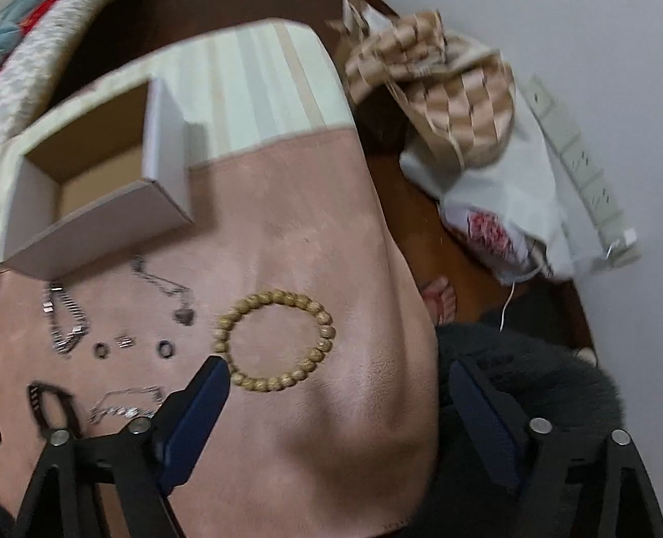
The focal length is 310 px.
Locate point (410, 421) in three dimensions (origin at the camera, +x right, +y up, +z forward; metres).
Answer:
(0.055, -0.106, 0.196)

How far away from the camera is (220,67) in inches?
10.98

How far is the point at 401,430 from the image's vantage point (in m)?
0.19

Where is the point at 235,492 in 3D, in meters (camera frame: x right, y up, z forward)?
(-0.069, -0.158, 0.174)

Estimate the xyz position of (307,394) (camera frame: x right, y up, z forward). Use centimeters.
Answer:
(-1.7, -8.3, 19.6)

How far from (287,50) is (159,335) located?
0.30 meters

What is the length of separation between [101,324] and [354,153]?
254 mm

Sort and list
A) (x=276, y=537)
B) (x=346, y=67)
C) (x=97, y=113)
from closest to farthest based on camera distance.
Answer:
(x=276, y=537) → (x=97, y=113) → (x=346, y=67)

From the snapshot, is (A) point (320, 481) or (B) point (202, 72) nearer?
(A) point (320, 481)

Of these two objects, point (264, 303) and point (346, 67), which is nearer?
point (264, 303)

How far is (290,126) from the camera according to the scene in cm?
25.3

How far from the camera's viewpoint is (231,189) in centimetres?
23.7

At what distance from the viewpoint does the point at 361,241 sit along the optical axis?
0.744 feet

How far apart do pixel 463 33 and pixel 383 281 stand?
2.761ft

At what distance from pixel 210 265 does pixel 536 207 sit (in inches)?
22.03

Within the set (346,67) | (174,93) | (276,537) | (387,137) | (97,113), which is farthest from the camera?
(387,137)

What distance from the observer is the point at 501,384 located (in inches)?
7.01

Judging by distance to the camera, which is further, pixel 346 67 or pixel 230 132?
pixel 346 67

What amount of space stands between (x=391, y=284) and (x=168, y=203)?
0.17 m

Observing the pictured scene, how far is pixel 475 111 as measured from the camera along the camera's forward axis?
0.54 meters

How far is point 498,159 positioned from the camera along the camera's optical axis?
1.849ft

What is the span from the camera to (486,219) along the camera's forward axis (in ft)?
1.75

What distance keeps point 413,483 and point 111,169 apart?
0.38 meters
